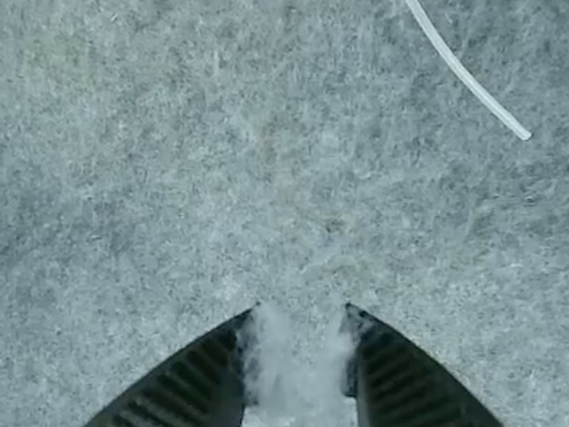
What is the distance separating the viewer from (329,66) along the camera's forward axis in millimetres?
203

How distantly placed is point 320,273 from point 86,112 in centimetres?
10.3

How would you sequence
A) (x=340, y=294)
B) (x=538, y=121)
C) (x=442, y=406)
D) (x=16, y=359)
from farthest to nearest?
(x=16, y=359), (x=340, y=294), (x=538, y=121), (x=442, y=406)

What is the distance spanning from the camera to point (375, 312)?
217mm

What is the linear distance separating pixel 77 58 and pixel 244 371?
14.6 cm

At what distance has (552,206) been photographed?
0.198 metres

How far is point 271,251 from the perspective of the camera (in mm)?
220

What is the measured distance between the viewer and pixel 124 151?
0.223 metres

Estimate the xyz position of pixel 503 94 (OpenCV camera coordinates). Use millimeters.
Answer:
(69, -37, 194)

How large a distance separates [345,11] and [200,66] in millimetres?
52

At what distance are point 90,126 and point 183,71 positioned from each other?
0.041 m

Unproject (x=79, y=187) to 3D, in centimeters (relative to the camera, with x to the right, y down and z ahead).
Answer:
(-7.8, -1.0, 23.0)

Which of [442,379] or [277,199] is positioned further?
[277,199]

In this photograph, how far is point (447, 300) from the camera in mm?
211

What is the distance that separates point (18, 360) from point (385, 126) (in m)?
0.178

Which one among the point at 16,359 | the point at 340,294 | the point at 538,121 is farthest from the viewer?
the point at 16,359

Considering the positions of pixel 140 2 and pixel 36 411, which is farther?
pixel 36 411

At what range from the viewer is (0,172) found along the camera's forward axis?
0.235 metres

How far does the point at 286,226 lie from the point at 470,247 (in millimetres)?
64

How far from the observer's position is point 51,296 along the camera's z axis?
0.795 ft

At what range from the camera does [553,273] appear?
202 mm

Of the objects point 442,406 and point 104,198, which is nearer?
point 442,406

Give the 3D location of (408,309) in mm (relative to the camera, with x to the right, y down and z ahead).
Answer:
(44, 34, 214)
